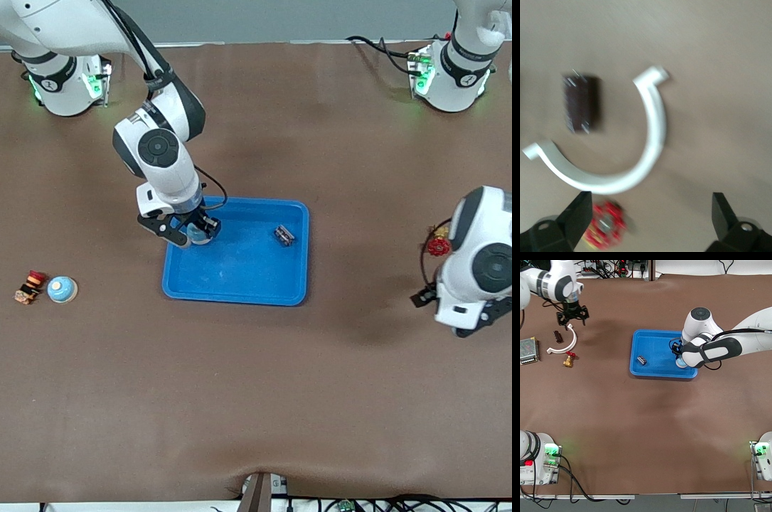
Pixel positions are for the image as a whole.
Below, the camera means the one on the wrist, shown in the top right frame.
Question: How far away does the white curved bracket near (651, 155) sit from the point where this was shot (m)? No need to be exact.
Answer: 0.21 meters.

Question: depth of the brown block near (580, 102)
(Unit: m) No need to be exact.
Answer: It's 0.22 meters away.

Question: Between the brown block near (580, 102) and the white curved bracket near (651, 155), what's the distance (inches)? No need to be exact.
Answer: ~4 inches

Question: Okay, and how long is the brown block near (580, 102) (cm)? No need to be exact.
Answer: Approximately 6 centimeters.

